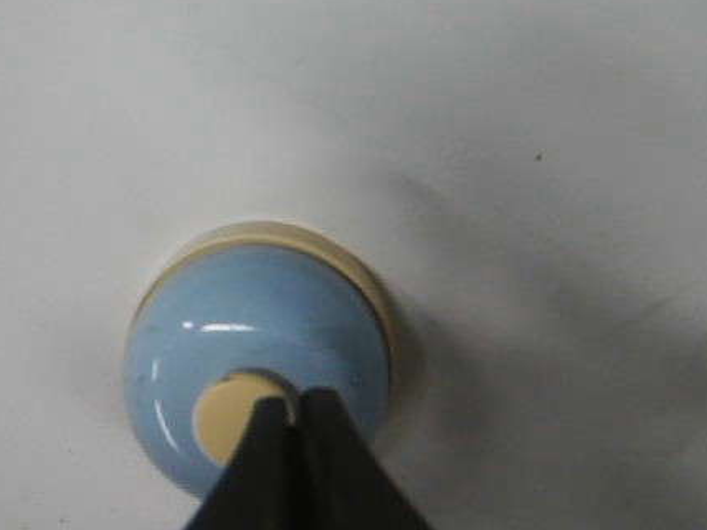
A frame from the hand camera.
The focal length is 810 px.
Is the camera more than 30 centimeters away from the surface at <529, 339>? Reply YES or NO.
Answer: NO
